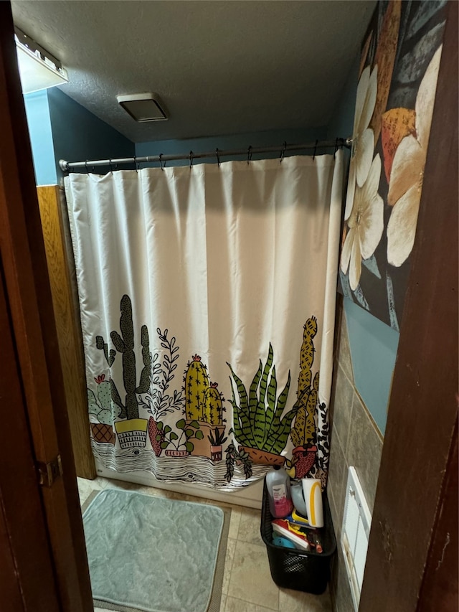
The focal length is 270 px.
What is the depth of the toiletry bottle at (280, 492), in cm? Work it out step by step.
Edges: (275, 466), (284, 518)
Physical size ≈ 25.1 cm
Apparent size = √((284 - 275)² + (518 - 466)²) = 53 px
Distance = focal length · physical size / apparent size = 270 · 25.1 / 53 = 127.9 cm
